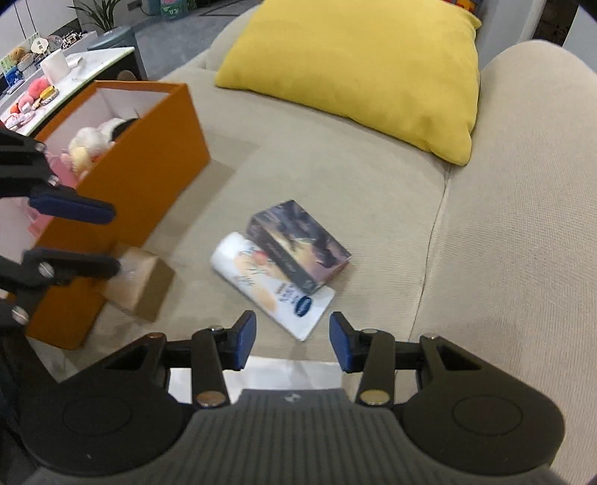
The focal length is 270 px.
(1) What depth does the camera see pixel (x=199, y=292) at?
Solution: It's about 27.4cm away.
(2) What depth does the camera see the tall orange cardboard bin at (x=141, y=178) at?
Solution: It's about 24.5cm away.
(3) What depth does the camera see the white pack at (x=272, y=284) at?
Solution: It's about 25.3cm away.
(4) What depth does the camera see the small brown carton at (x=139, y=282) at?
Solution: It's about 22.8cm away.
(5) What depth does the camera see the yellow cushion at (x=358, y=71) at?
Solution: It's about 33.4cm away.
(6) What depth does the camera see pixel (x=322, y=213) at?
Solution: It's about 31.8cm away.
